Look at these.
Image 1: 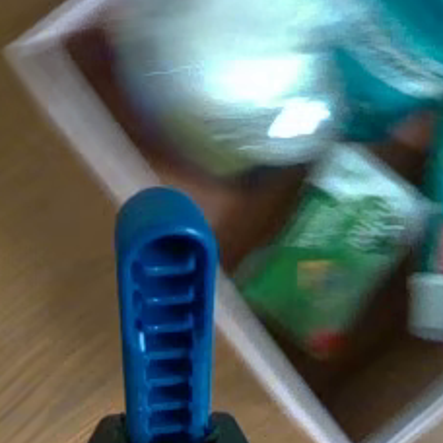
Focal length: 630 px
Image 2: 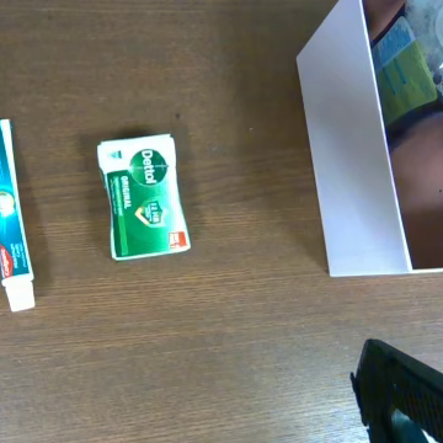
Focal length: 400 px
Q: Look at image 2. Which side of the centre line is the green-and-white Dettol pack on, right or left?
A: left
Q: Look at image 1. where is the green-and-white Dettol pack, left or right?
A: right
